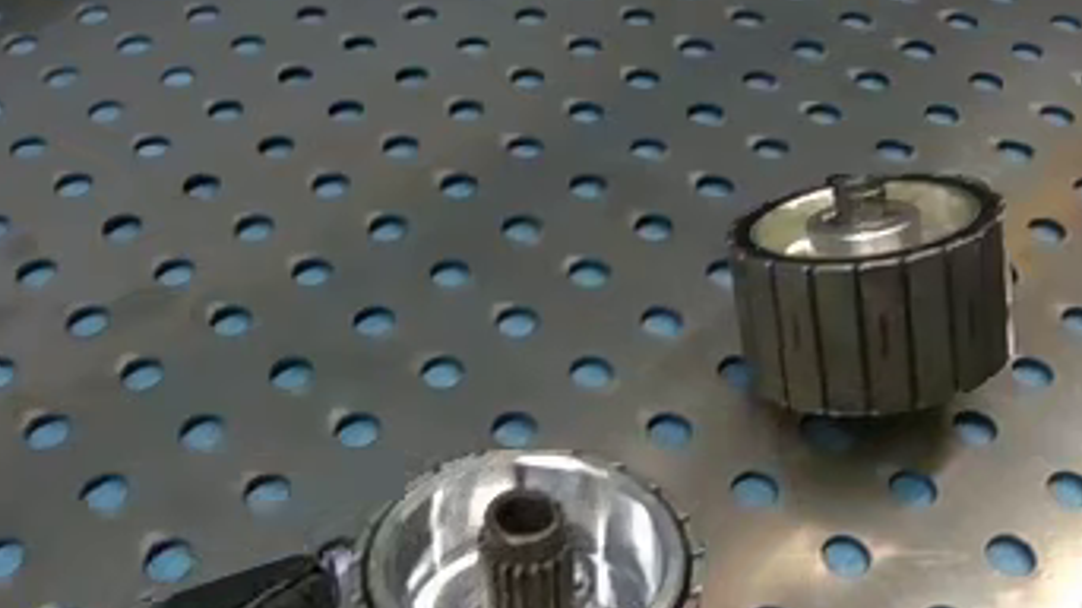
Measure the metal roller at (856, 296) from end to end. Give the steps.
Actual size: about 3.9 cm
Edge pixels: (740, 302), (1008, 290)
Size in the image = sqrt((1008 - 740)^2 + (302 - 290)^2) = 268 px
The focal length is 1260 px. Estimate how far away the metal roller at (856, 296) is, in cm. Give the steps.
Depth = focal length * actual size / size in the image = 1260 * 3.9 / 268 = 18.3 cm
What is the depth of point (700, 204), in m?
0.231
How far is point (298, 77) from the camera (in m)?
0.258
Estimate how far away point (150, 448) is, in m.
0.192
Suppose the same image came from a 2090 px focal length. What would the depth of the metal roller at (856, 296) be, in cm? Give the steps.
Depth = focal length * actual size / size in the image = 2090 * 3.9 / 268 = 30.4 cm
